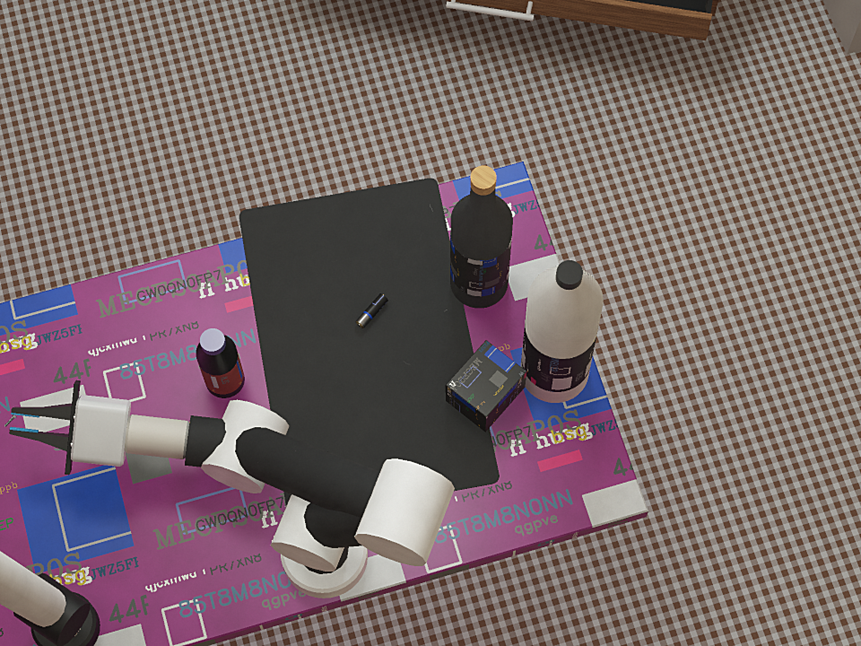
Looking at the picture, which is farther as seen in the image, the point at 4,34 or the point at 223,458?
the point at 4,34

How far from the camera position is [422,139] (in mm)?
3293

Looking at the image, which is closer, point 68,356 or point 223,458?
point 223,458

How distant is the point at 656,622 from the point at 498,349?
85.9cm

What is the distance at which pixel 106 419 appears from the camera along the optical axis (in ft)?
7.147

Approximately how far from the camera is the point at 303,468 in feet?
6.716

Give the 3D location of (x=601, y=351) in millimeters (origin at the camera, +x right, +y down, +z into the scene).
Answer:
(295, 49, 3134)

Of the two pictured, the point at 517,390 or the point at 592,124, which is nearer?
the point at 517,390

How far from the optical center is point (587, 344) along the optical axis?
215.5 centimetres

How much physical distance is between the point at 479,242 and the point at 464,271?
92 mm

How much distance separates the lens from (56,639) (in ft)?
6.852

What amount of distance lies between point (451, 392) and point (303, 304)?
24.3 centimetres

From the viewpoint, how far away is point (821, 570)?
2984 mm

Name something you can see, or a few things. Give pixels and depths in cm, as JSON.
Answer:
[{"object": "bottle", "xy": [220, 363], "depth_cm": 222.5}]

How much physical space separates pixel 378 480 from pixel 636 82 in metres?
1.592

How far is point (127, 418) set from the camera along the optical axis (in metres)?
2.187

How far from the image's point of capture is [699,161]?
3271 millimetres

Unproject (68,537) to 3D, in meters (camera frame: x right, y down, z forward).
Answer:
(-0.449, 0.266, 2.253)
